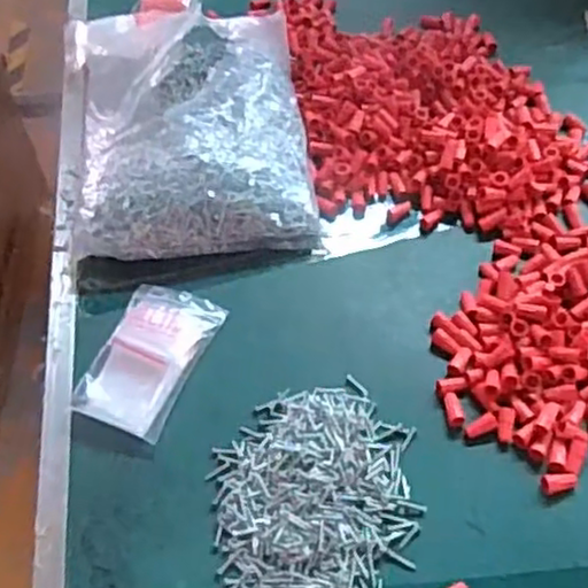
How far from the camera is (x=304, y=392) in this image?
567 millimetres

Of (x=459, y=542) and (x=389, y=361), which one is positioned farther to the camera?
(x=389, y=361)

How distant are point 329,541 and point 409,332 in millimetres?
169

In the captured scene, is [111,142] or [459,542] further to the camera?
[111,142]

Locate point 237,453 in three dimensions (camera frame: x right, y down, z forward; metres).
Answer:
(-0.039, 0.109, 0.545)

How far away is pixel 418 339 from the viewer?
588 mm

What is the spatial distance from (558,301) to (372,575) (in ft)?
0.796

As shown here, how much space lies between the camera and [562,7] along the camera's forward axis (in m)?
0.794

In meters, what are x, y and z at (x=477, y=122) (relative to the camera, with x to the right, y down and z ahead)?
(0.158, -0.148, 0.667)

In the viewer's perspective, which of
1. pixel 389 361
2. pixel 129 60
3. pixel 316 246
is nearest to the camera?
pixel 389 361

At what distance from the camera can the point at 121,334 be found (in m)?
0.596

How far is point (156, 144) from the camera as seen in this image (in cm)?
64.5

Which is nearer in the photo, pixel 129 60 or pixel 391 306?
pixel 391 306

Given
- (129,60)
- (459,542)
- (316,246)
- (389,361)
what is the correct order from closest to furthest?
1. (459,542)
2. (389,361)
3. (316,246)
4. (129,60)

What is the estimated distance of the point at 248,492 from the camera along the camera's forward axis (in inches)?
20.59

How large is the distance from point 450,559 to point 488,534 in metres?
0.031

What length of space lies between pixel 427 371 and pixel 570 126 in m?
0.285

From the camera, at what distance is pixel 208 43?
774mm

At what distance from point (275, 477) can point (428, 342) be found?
154 mm

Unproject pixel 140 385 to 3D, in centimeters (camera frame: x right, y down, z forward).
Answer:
(-11.2, 6.6, 57.6)

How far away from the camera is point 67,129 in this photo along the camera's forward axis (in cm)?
74.6

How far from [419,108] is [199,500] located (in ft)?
1.272

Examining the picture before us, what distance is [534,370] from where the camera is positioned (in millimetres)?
552
